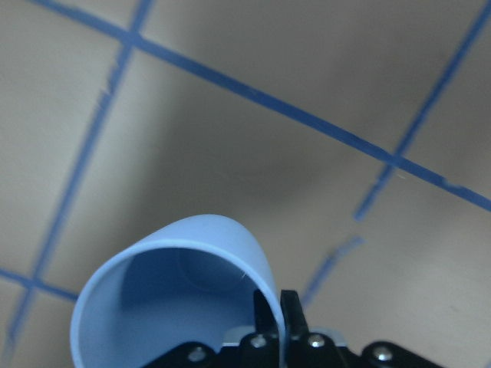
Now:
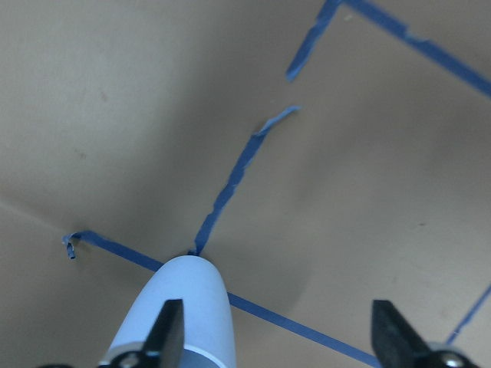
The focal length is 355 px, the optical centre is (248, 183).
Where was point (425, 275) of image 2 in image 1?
[454, 333]
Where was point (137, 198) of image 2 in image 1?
hidden
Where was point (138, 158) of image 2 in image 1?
hidden
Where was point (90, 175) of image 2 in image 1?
hidden
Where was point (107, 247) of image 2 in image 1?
hidden
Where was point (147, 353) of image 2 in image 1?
on the gripper
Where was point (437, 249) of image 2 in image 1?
[468, 312]
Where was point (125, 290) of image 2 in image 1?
hidden
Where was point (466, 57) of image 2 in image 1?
out of view
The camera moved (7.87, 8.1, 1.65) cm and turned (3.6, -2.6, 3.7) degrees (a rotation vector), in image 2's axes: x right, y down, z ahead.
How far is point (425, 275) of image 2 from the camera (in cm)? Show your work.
Same point in image 1: (454, 333)
Lens distortion: small
Corrected for the turn = (454, 333) rotated by (-3.6, 2.6, -3.7) degrees = (493, 350)
Shift in y = 350 − 275 = 75 px
Pixels from centre = 350 − 183 = 167 px
Depth = (focal length × move down − pixels from centre × move ahead) ÷ shift = (355 × 8.1 − 167 × 1.65) ÷ 75 = (2875.5 − 275.55) ÷ 75 = 2599.95 ÷ 75 = 34.7 cm
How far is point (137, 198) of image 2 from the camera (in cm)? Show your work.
Same point in image 1: hidden, so can't triangulate
Estimated depth ≈ 31.2 cm
